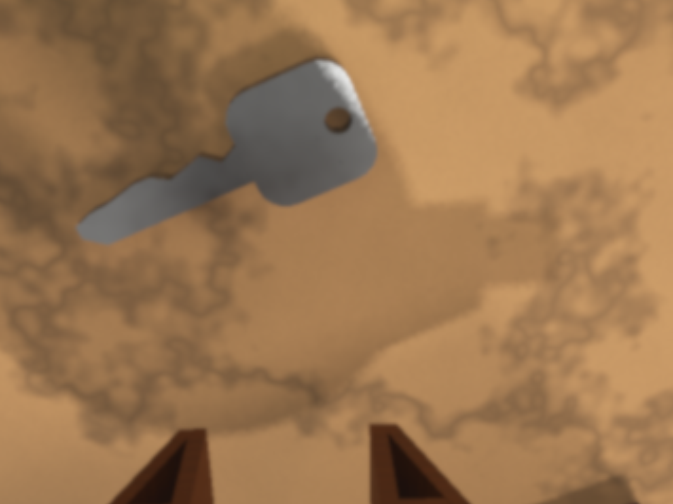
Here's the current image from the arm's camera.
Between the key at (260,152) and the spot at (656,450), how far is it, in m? ~0.092 meters
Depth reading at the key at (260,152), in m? ~0.100 meters
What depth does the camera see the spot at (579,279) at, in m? ~0.117 meters
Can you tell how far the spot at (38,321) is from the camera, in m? ~0.114 meters
